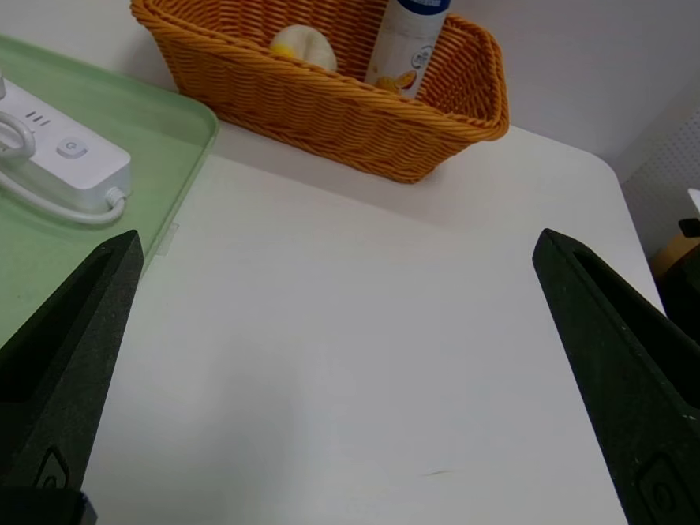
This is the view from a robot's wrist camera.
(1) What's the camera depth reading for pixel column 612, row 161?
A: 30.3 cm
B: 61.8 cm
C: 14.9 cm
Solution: B
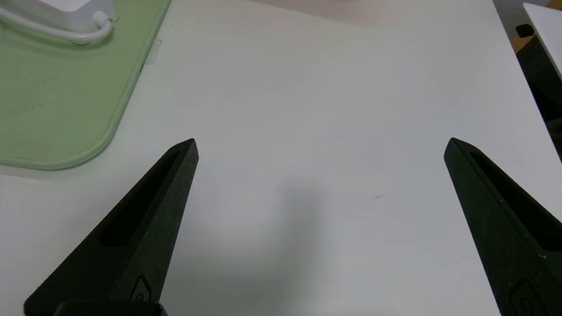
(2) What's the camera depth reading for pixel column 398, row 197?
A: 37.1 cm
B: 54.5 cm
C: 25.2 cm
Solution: C
